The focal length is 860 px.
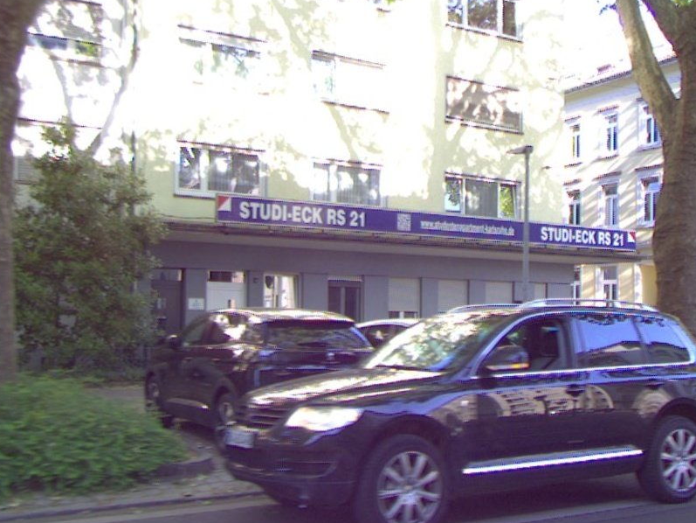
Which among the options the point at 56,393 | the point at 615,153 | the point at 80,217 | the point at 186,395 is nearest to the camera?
the point at 56,393

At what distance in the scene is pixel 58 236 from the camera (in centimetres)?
1696

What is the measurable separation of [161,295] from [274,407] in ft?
50.6

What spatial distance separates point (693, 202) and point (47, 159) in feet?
39.9

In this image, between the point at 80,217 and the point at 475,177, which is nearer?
the point at 80,217

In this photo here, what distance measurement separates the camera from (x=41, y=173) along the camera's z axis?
687 inches

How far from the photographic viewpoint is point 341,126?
24.0 m

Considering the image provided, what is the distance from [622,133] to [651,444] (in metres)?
36.3

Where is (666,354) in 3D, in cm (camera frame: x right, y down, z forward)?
(285, 80, 763)

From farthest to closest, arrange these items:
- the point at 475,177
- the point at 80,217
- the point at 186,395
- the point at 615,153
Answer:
the point at 615,153 > the point at 475,177 > the point at 80,217 > the point at 186,395

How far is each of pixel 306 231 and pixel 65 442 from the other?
44.6 feet

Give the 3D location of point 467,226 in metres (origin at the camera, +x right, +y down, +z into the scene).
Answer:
(3.33, -0.91, 23.97)

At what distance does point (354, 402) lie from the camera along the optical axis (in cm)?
599

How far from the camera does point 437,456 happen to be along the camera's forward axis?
6.19 meters

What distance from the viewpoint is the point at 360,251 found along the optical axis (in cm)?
2377

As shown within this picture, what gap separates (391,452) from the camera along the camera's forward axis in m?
5.97

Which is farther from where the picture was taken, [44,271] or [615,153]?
[615,153]

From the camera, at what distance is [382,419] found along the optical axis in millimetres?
6259

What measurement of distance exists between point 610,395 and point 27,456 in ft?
16.8

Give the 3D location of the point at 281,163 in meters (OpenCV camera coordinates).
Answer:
(-1.77, -2.45, 22.94)

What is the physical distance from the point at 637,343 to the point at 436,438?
2.29 m

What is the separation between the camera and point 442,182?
85.7 feet

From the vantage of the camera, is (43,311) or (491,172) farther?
(491,172)
